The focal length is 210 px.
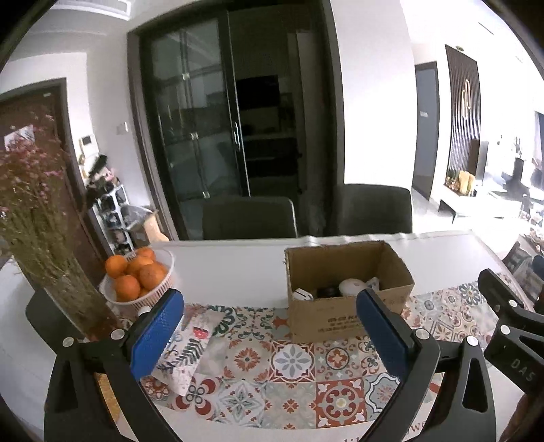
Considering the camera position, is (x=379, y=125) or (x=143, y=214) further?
(x=143, y=214)

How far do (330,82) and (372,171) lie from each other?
28.33 inches

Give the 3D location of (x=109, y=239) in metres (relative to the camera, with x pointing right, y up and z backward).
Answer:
(-1.568, -0.078, -1.611)

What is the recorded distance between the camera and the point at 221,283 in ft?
1.890

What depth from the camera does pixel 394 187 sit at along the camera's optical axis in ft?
2.618

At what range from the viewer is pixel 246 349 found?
15.51 inches

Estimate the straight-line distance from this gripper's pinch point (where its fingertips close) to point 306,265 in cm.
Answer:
33.6

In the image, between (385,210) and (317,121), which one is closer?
(385,210)

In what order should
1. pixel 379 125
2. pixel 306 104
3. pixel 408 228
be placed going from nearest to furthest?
1. pixel 408 228
2. pixel 379 125
3. pixel 306 104

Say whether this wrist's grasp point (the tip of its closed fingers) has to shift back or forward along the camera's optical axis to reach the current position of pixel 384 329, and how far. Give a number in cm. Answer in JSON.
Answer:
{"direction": "back", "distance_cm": 5.2}

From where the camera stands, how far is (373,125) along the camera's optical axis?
1.179m

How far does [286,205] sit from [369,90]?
3.568 ft

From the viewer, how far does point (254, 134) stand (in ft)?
5.179

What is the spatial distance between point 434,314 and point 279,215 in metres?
0.603

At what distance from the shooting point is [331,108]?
124.3cm

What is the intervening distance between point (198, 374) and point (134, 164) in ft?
5.659

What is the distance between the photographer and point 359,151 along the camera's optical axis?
1.294m

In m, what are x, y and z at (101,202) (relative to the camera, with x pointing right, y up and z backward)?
(-1.513, 0.262, -1.425)

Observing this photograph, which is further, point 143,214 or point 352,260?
point 143,214

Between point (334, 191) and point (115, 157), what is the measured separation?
6.346ft

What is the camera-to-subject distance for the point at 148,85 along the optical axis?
3.844 ft

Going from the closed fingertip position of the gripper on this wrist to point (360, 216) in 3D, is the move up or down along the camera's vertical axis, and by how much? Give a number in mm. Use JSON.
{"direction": "up", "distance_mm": 100}

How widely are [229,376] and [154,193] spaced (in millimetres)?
1665

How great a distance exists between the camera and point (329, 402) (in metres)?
0.273

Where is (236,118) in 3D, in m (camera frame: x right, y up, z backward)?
(-0.237, 0.806, -1.333)

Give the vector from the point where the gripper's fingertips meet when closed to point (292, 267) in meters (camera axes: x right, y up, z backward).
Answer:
(0.051, -0.045, -0.326)

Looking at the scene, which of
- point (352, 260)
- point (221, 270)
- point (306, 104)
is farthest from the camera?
point (306, 104)
